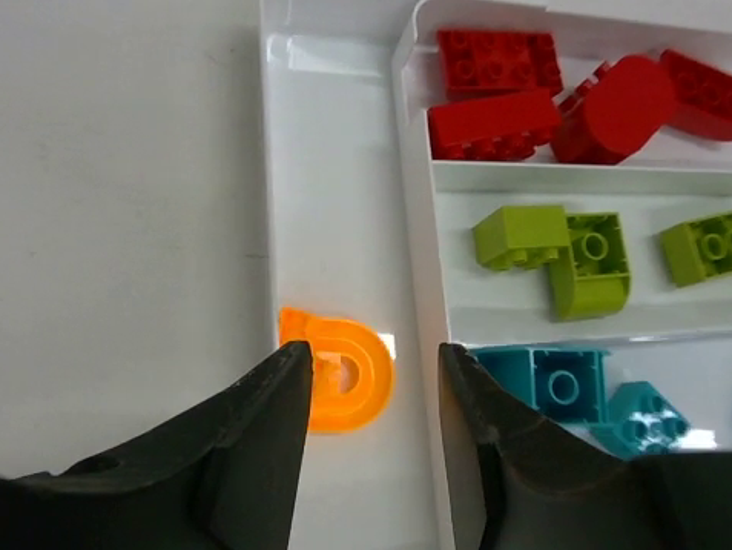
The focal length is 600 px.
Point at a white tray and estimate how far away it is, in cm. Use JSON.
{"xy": [349, 53], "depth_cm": 29.3}
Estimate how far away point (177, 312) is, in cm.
24.9
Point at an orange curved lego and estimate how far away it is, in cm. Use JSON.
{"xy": [342, 343], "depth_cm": 25.5}
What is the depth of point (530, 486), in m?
0.060
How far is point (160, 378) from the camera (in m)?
0.242
